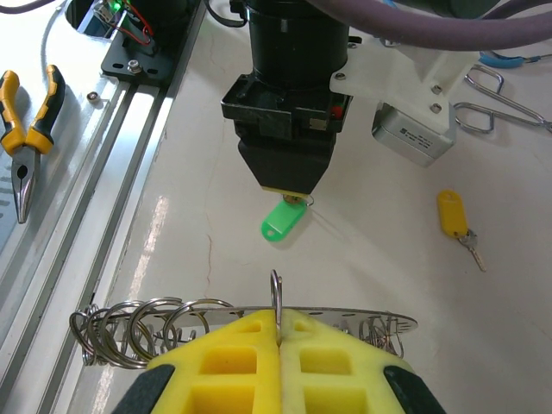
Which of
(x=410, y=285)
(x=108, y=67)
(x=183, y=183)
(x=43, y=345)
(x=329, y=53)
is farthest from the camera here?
(x=108, y=67)

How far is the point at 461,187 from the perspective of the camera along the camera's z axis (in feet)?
1.05

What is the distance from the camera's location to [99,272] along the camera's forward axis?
258mm

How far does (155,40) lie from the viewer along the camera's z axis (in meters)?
0.35

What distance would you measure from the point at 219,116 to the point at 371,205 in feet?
0.55

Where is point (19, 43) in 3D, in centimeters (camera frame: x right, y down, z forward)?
(-26.3, -16.9, 34.7)

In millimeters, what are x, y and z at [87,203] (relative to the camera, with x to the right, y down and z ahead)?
(-156, -2, 281)

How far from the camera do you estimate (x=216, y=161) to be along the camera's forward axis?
12.14 inches

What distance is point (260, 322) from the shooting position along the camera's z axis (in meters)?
0.08

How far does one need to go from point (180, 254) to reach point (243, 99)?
0.468 feet

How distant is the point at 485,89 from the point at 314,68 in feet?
1.00

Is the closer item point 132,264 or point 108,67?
point 132,264

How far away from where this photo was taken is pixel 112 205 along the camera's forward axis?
28.2 centimetres

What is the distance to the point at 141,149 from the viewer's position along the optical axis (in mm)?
309

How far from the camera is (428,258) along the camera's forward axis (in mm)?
286

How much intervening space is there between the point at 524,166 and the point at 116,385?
0.41 metres

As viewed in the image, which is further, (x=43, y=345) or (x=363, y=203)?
(x=363, y=203)

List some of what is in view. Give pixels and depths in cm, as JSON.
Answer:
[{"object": "green-tagged key", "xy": [283, 220], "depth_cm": 28.0}]
